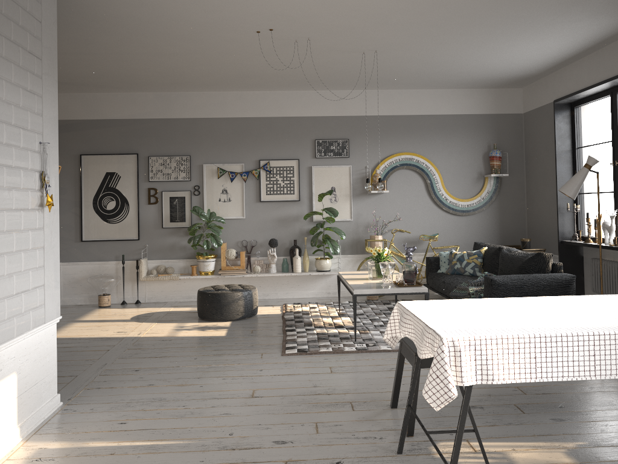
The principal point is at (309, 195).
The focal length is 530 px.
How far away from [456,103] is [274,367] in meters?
5.13

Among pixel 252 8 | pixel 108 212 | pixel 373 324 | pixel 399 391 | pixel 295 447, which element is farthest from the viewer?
pixel 108 212

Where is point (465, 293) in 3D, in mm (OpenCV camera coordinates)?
(1634, 1020, 5571)

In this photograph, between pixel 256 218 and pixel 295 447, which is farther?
pixel 256 218

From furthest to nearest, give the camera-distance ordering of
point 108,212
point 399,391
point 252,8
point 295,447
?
point 108,212
point 252,8
point 399,391
point 295,447

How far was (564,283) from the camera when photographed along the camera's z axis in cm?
513

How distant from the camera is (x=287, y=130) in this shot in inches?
306

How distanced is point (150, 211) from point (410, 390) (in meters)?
5.65

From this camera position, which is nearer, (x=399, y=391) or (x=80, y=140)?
(x=399, y=391)

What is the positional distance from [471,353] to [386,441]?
1.18m

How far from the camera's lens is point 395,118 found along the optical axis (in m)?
7.85

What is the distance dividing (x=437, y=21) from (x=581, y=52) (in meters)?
2.23

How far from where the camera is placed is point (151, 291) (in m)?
7.61

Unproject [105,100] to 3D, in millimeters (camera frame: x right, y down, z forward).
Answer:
(-2915, -1356, 7640)

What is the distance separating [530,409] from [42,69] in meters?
3.77

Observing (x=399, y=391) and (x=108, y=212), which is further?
(x=108, y=212)

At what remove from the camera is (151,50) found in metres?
5.67

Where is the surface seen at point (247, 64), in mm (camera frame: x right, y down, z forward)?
(-723, -1545, 6300)

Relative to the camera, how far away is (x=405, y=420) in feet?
9.13

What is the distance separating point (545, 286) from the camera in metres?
5.11

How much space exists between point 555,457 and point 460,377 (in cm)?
114

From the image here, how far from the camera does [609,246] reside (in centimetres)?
591

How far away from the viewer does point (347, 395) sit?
3667 mm
